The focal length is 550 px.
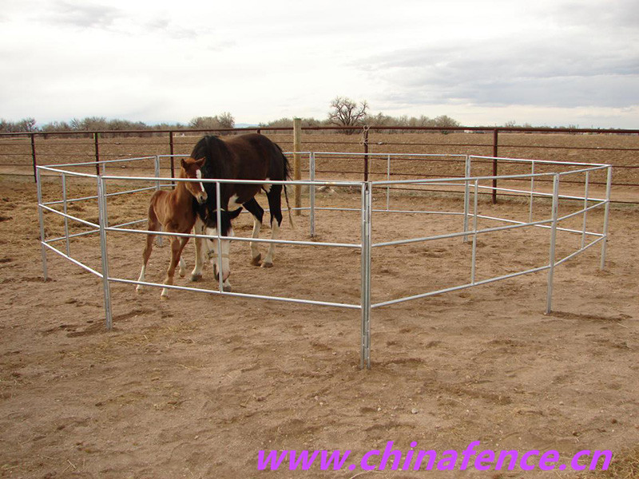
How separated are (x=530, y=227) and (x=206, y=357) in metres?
6.55

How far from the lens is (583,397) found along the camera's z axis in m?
3.27

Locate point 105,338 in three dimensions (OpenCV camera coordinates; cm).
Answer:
(-169, 79, 435)

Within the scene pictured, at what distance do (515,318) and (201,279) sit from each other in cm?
325

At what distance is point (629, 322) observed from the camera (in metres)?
4.56

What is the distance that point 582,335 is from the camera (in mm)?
4293

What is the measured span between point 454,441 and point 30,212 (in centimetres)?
963

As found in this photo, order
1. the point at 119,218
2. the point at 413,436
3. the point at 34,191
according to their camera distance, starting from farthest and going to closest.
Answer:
the point at 34,191 → the point at 119,218 → the point at 413,436

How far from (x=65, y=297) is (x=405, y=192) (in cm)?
903

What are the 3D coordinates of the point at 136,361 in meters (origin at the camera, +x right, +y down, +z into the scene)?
(-1.30, 0.87, 3.91)

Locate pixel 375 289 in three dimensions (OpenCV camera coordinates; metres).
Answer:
(0.58, 0.51, 5.61)

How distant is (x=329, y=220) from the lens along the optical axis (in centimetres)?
980

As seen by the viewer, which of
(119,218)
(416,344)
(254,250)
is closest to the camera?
(416,344)

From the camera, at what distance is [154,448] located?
9.18 ft

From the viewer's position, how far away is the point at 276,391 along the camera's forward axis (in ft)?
11.2

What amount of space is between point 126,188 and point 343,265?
9300mm

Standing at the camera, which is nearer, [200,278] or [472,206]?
[200,278]

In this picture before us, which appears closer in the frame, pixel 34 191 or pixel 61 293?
pixel 61 293

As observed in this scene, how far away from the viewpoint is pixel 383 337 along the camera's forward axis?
169 inches

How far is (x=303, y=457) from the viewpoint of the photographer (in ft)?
8.87

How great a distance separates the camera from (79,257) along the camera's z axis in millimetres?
7055

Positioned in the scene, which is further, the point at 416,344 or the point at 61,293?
the point at 61,293

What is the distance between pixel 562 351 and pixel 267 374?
213 cm
